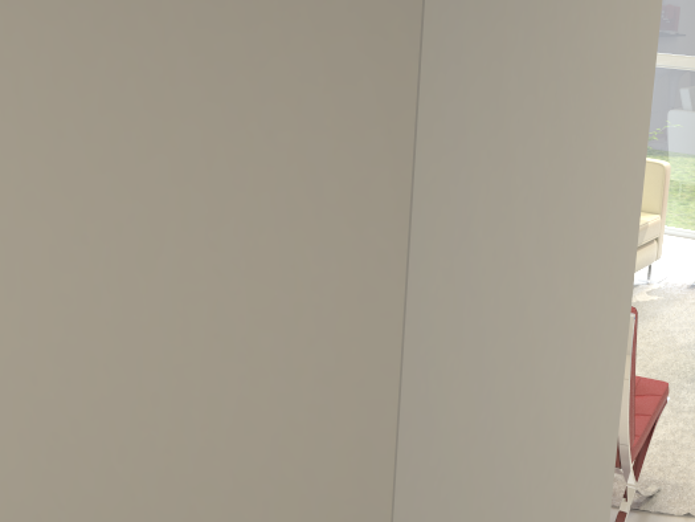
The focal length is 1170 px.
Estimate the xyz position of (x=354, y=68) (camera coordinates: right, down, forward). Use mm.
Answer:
(8, -224, 1359)

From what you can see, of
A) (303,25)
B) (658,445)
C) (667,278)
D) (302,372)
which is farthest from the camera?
(667,278)

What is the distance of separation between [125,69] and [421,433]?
607 millimetres

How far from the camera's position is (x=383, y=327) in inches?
55.2

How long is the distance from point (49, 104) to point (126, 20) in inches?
7.3

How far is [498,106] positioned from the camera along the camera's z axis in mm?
1493

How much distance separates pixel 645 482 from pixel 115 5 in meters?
3.09

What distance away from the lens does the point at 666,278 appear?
22.9 ft

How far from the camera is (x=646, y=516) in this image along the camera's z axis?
3873 millimetres

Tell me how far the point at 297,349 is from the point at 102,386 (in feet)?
1.15

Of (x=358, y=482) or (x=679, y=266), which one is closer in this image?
(x=358, y=482)

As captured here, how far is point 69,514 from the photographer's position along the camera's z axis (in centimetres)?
177

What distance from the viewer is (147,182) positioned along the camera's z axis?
1.57 metres

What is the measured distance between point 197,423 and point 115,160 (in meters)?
0.37

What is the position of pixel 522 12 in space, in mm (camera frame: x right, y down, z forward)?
(227, -324, 1504)

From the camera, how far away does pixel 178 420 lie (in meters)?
1.61

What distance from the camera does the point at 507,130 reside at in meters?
1.53

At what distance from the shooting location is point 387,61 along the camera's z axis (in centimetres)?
133

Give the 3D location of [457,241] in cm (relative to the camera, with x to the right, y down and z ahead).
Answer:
(14, -2, 146)

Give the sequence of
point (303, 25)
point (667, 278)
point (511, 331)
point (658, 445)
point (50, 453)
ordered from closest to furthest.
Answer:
1. point (303, 25)
2. point (511, 331)
3. point (50, 453)
4. point (658, 445)
5. point (667, 278)

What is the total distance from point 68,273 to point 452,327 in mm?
558

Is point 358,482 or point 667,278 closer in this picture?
point 358,482

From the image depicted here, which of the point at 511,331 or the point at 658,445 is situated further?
the point at 658,445
